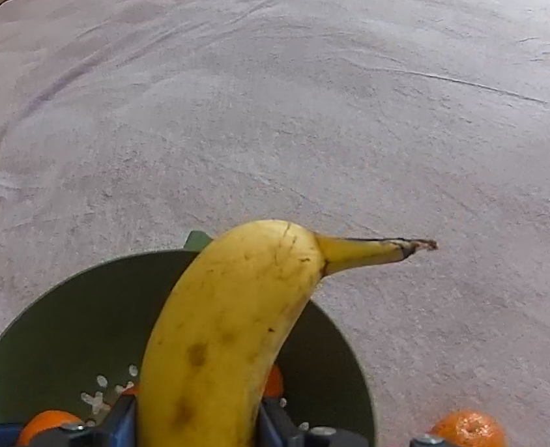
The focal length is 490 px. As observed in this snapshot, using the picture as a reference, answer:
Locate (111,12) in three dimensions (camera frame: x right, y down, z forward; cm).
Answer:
(-25.4, -35.7, 72.2)

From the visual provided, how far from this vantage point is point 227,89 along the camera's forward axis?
20.18 inches

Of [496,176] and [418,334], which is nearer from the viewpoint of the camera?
[418,334]

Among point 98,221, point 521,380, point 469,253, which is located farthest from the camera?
point 98,221

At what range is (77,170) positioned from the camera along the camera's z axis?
428mm

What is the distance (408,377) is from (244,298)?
19.5 centimetres

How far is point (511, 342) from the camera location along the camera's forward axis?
0.962 feet

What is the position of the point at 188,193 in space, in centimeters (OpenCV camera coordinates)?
(-7.0, -2.5, 39.7)

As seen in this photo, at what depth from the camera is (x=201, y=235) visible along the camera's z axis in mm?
264

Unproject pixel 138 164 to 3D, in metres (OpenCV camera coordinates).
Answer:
(-0.121, -0.055, 0.428)

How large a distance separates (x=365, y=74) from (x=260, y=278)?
45.3cm

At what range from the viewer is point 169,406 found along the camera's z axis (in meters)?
0.116

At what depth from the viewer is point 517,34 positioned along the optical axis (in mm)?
625

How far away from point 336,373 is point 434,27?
572mm

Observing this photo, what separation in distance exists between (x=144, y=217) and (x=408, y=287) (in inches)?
8.24

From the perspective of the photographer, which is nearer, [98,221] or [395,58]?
[98,221]

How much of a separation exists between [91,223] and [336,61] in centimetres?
34.0

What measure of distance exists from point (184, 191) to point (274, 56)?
0.820 feet

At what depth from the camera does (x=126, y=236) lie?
1.206 ft

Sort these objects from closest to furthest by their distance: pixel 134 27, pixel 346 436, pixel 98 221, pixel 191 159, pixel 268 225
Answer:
pixel 346 436 < pixel 268 225 < pixel 98 221 < pixel 191 159 < pixel 134 27

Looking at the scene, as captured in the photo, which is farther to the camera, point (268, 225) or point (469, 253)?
point (469, 253)

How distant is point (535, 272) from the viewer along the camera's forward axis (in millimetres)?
332

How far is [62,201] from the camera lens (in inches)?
15.69
